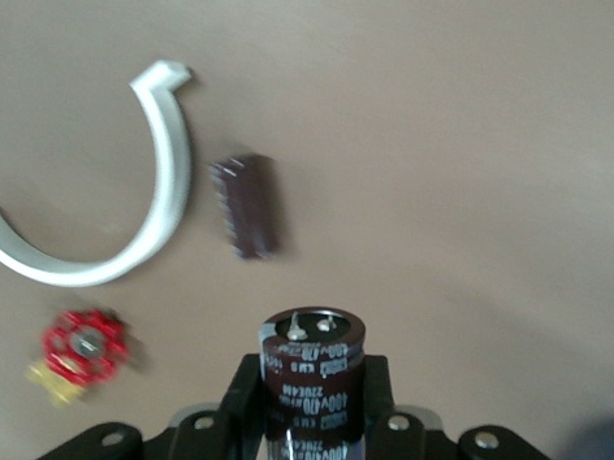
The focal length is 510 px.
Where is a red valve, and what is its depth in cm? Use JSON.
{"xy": [85, 347], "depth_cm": 32.4}
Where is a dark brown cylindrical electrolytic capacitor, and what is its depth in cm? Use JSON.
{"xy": [310, 345], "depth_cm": 13.2}
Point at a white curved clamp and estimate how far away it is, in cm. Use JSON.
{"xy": [154, 87], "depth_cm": 29.5}
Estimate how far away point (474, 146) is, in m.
0.295
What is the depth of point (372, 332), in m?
0.327
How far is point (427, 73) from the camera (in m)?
0.290
